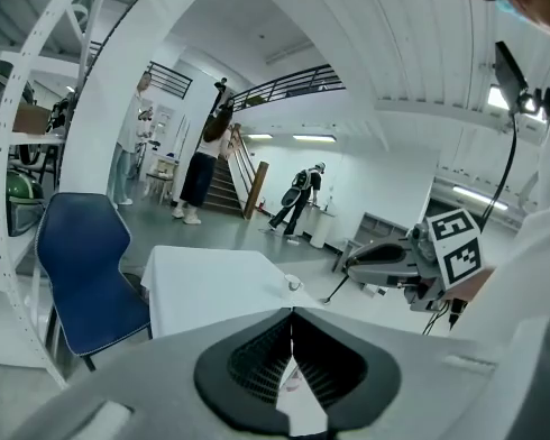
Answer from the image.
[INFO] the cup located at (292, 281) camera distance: 0.68 m
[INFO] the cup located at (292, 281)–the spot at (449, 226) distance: 0.61 m
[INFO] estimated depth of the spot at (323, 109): 2.69 m
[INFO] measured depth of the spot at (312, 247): 3.30 m
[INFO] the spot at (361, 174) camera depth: 3.25 m
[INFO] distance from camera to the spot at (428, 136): 2.07 m
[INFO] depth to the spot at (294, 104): 3.16 m
